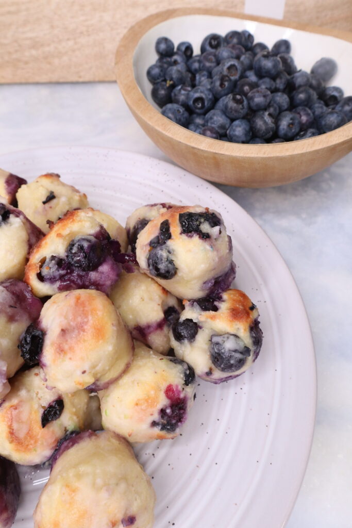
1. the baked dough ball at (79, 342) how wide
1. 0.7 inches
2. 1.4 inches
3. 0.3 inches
2. 1.4 inches
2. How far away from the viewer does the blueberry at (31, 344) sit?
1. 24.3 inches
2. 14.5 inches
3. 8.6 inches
3. 8.6 inches
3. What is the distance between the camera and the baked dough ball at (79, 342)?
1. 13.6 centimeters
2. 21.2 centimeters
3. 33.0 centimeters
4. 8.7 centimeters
2. 21.2 centimeters
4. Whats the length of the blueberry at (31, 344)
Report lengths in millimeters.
15 millimeters
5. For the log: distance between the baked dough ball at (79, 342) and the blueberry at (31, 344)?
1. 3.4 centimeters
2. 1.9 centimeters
2. 1.9 centimeters
